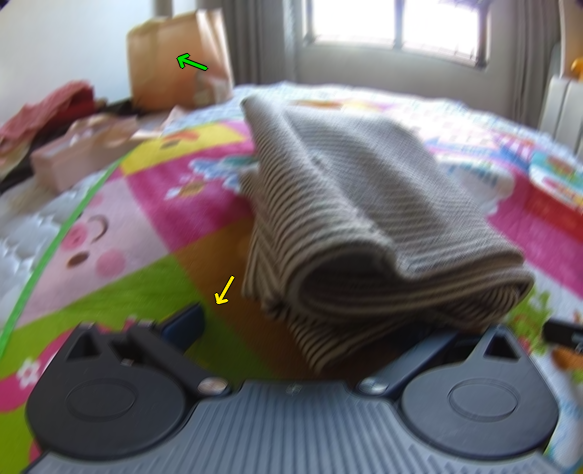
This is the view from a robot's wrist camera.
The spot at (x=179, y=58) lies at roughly sixty-seven centimetres from the camera.
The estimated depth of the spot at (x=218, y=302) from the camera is sixteen centimetres.
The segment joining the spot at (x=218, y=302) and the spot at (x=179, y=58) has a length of eighty-seven centimetres.
